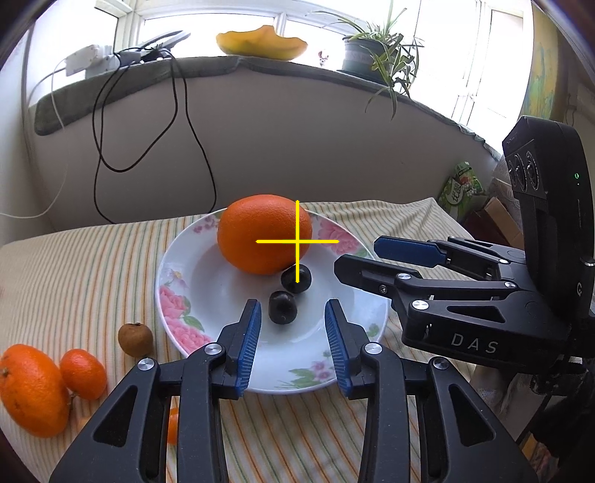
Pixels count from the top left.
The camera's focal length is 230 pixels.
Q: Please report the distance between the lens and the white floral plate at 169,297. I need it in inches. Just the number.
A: 5.4
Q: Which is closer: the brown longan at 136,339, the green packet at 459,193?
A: brown longan
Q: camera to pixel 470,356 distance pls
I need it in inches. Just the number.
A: 2.4
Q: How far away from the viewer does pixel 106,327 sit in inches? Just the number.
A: 5.1
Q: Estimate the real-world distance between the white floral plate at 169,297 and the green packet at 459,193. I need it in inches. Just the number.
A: 32.6
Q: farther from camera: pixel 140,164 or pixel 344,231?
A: pixel 140,164
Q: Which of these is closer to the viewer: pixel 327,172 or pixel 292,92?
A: pixel 292,92
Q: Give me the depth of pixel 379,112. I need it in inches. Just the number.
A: 16.4
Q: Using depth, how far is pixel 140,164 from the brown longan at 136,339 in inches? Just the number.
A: 13.7
